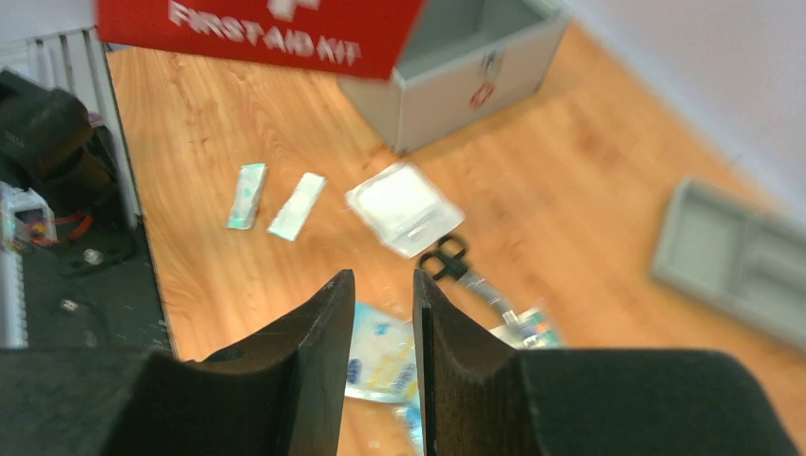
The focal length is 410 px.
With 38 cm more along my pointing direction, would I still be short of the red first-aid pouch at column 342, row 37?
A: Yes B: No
B

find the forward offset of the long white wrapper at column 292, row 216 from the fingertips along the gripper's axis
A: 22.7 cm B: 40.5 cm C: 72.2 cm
A

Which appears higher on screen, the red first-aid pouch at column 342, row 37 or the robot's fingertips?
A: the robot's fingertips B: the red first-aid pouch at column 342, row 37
B

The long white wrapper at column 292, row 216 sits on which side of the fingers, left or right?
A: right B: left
B

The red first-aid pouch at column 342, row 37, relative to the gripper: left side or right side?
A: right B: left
B

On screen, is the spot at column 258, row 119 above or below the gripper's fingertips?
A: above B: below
A

